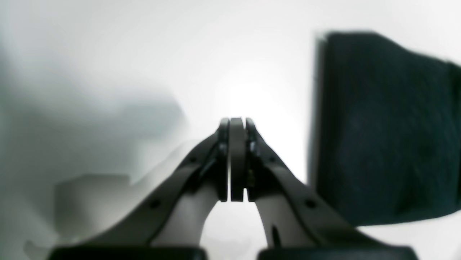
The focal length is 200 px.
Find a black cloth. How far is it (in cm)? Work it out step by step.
Position in the image: (389, 182)
Edge pixels: (388, 39), (388, 223)
Size in the image = 223 - 39 = 184 px
Actual size: about 18.1 cm
Distance = focal length * actual size / size in the image = 200 * 18.1 / 184 = 19.7 cm
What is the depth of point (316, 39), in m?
0.176
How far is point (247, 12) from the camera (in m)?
0.165
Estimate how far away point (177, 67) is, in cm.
15.5
